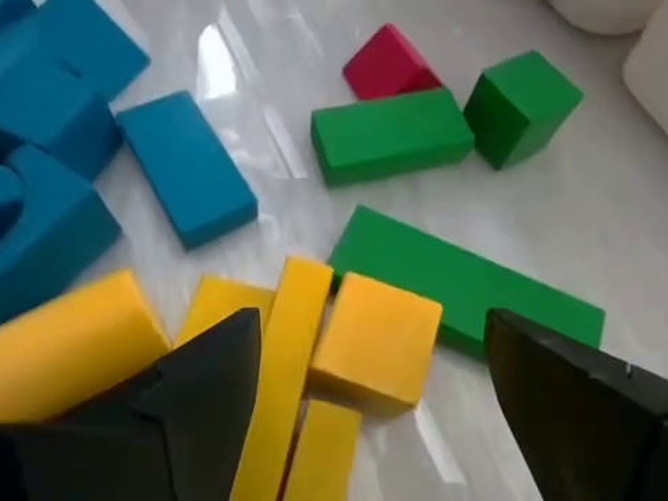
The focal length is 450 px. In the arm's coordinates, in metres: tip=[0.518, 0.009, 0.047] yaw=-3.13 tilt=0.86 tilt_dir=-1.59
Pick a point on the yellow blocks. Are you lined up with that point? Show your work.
Yellow blocks: at (363, 341)
Where the gripper would land if it went straight down: (366, 344)
Error right in the image: about 0.000 m
Error up in the image: about 0.001 m
Image right, in the arm's axes = (cos(yaw), sin(yaw)) = (cos(-3.13), sin(-3.13)) = (-1.000, -0.012)
Image up, in the arm's axes = (-sin(yaw), cos(yaw)) = (0.012, -1.000)
Move = error right * image right + error up * image up = 0.000 * (-1.000, -0.012) + 0.001 * (0.012, -1.000) = (0.000, -0.001) m
New position = tip + move = (0.518, 0.009) + (0.000, -0.001) = (0.518, 0.008) m
Distance to move = sqrt(0.000^2 + (-0.001)^2) = 0.001 m
Lined up (within 0.02 m)? 0.001 < 0.02, so yes
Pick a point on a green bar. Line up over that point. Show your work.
Green bar: at (469, 284)
Where the gripper would land if it went straight down: (366, 344)
Error right in the image: about 0.037 m
Error up in the image: about 0.026 m
Image right, in the arm's axes = (cos(yaw), sin(yaw)) = (cos(-3.13), sin(-3.13)) = (-1.000, -0.012)
Image up, in the arm's axes = (-sin(yaw), cos(yaw)) = (0.012, -1.000)
Move = error right * image right + error up * image up = 0.037 * (-1.000, -0.012) + 0.026 * (0.012, -1.000) = (-0.037, -0.026) m
New position = tip + move = (0.518, 0.009) + (-0.037, -0.026) = (0.481, -0.017) m
Distance to move = sqrt((-0.037)^2 + (-0.026)^2) = 0.045 m
Lined up to begin with (within 0.02 m)? 0.045 >= 0.02, so no
